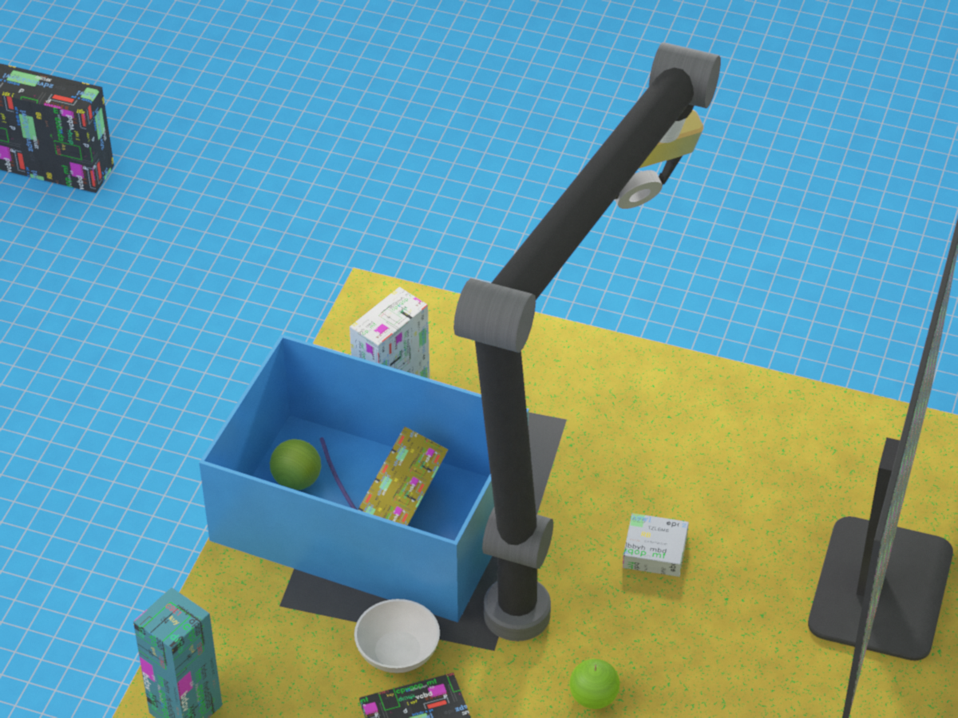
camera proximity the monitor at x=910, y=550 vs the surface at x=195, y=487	monitor at x=910, y=550
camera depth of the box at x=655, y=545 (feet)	11.3
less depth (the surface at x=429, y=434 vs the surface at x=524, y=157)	surface at x=429, y=434
